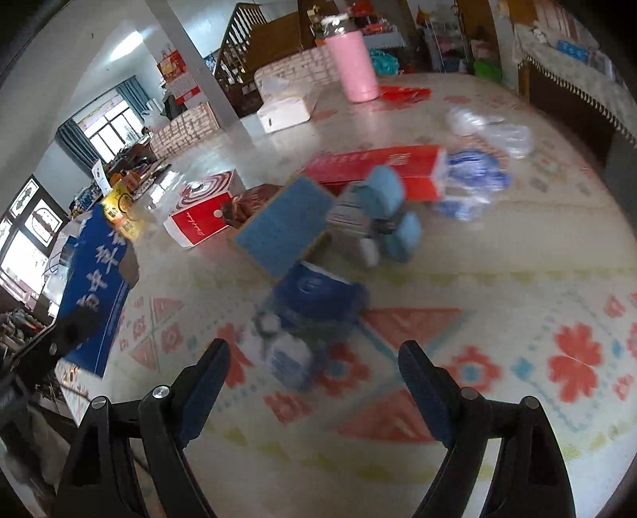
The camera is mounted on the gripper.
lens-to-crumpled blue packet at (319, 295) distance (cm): 13.9
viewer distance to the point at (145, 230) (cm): 40.3
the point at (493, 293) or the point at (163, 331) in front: point at (493, 293)
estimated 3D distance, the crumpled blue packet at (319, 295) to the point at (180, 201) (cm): 21.8
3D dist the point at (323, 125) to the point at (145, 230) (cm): 39.4
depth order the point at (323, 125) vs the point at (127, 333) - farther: point at (323, 125)
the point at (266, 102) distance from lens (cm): 37.3
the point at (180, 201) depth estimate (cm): 25.0
